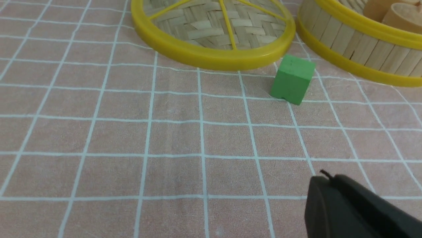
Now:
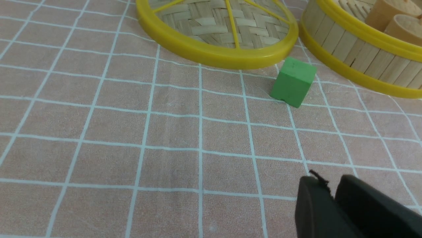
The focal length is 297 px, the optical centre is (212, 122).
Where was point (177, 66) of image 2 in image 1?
[175, 72]
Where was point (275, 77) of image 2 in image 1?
[274, 75]
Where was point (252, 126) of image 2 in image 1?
[253, 127]
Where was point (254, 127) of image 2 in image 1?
[255, 127]
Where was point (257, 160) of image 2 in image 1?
[260, 161]
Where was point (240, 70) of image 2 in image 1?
[238, 71]
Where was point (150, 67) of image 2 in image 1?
[149, 75]
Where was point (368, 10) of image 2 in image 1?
[364, 0]
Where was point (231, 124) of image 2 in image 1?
[232, 126]
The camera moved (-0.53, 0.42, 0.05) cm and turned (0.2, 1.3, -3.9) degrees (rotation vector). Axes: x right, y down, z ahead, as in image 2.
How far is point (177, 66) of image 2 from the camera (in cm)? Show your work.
Same point in image 1: (175, 72)
Lens distortion: small
Without the rotation = (175, 72) rotated by (-0.2, -1.3, 3.9) degrees = (172, 70)
Disparity in x = 172 − 177 = -5 px, too small to triangulate
Depth by eye ≈ 29.8 cm
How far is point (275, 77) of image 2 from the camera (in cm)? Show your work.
Same point in image 1: (274, 75)
Lens distortion: small
Without the rotation = (274, 75) rotated by (-0.2, -1.3, 3.9) degrees = (270, 80)
Disparity in x = 270 − 275 = -5 px, too small to triangulate
Depth by eye ≈ 32.0 cm
